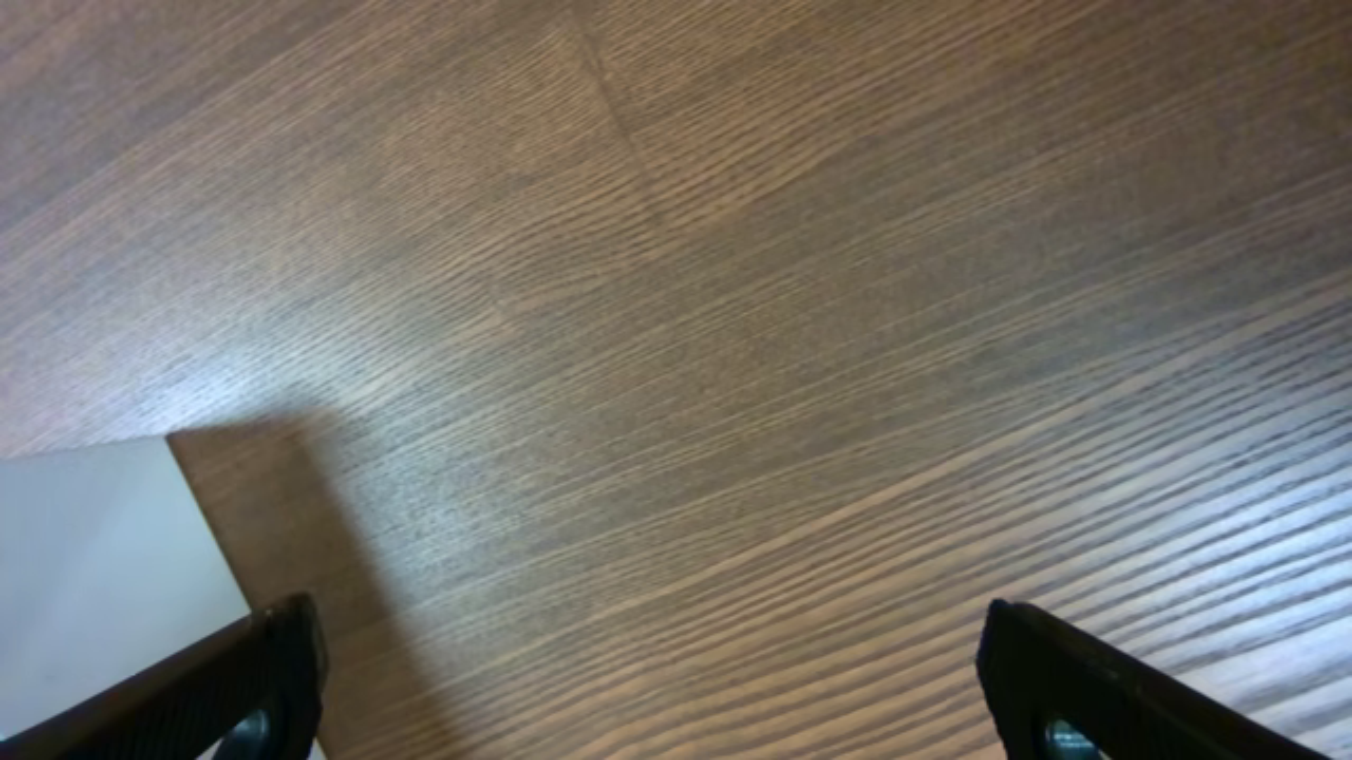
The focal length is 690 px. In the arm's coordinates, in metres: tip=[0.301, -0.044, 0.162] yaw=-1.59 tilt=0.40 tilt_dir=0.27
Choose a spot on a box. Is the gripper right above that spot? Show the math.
Box: pixel (102, 587)
Spot straight below the gripper: (725, 448)
Error right in the image ≈ -0.223 m
Error up in the image ≈ -0.050 m
Image right, in the arm's axes = (cos(yaw), sin(yaw)) = (cos(-1.59), sin(-1.59)) = (-0.019, -1.000)
Image up, in the arm's axes = (-sin(yaw), cos(yaw)) = (1.000, -0.019)
Move = error right × image right + error up × image up = -0.223 × (-0.019, -1.000) + (-0.050) × (1.000, -0.019) = (-0.046, 0.224) m
New position = tip + move = (0.301, -0.044) + (-0.046, 0.224) = (0.255, 0.180) m
Length of the move = √((-0.046)² + 0.224²) = 0.229 m
Lined up (within 0.02 m)? 0.229 ≥ 0.02, so no
